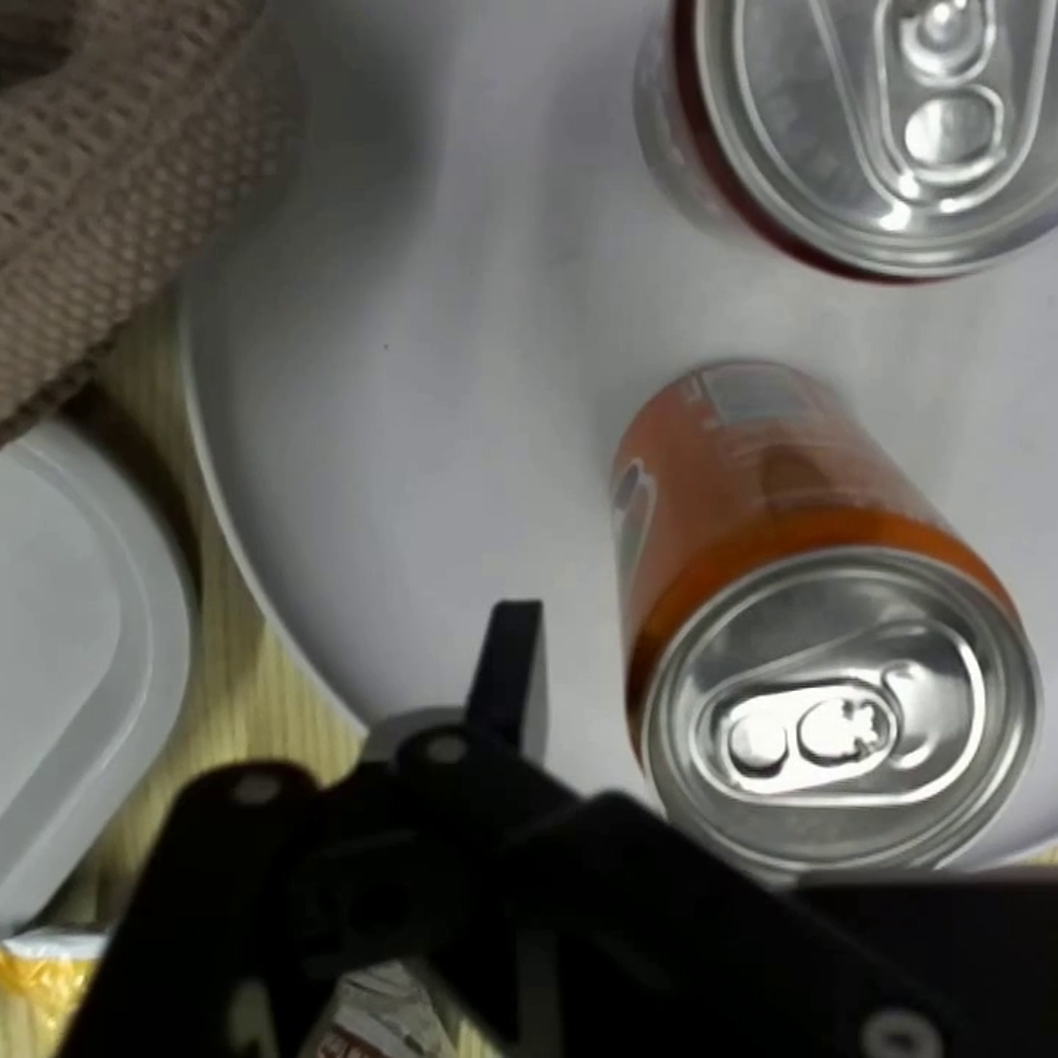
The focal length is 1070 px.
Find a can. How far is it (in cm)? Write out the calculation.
Pixel: (829, 670)
Opposite edges: (625, 635), (1008, 597)
Size in the image = sqrt((1008 - 625)^2 + (635 - 597)^2) = 385 px
Physical size ≈ 5.1 cm
Depth = focal length * physical size / size in the image = 1070 * 5.1 / 385 = 14.2 cm
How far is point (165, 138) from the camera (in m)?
0.169
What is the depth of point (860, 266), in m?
0.125
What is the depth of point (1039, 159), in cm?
12.1
